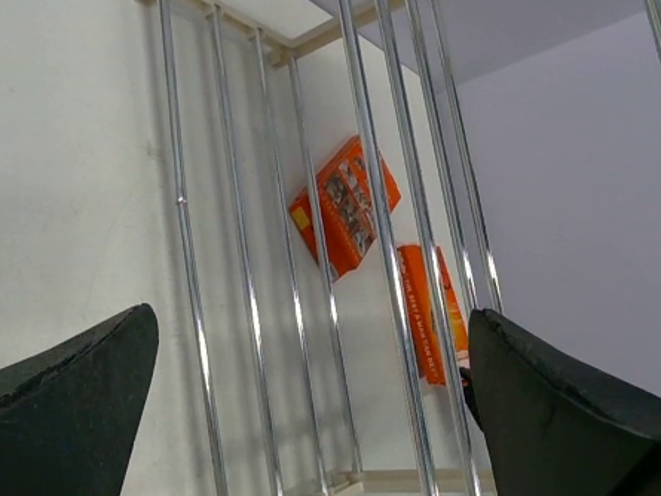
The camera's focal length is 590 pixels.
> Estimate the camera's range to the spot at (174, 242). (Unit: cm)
It's about 45.7 centimetres away.
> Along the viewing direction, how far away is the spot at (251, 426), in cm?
The camera is 48.0 centimetres from the spot at (251, 426).
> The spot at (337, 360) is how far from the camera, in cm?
58.8 centimetres.
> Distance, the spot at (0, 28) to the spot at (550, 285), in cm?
They're about 83.2 centimetres apart.
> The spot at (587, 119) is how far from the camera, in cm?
Approximately 92.9 centimetres.
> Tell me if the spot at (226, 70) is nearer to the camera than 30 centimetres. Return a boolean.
false
